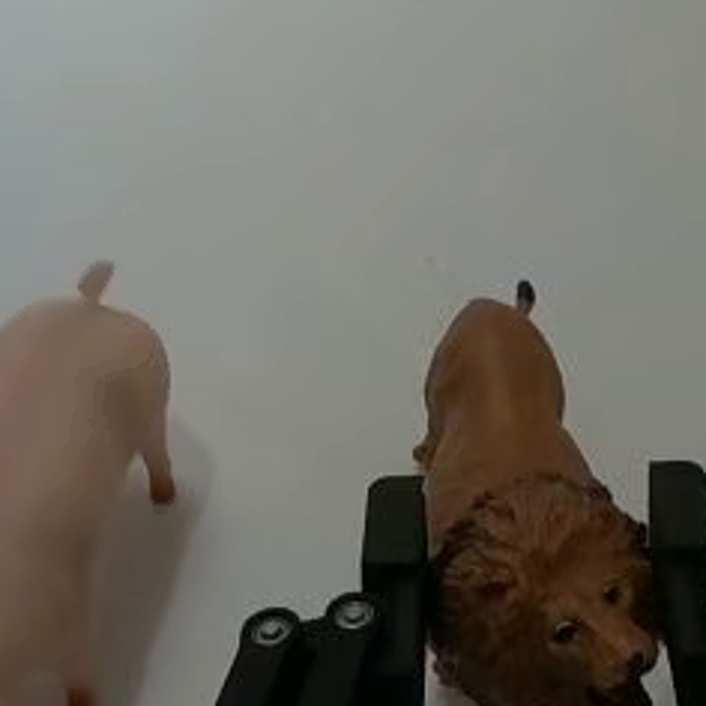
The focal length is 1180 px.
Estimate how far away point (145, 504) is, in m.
0.232
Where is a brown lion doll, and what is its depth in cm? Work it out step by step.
Pixel: (539, 626)
Endpoints: (429, 530), (617, 510)
Apparent size = √((617 − 429)² + (530 − 510)²) = 189 px
Actual size ≈ 2.6 cm
Depth = focal length × actual size ÷ apparent size = 1180 × 2.6 ÷ 189 = 16.2 cm
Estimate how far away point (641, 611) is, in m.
0.155
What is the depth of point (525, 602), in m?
0.153
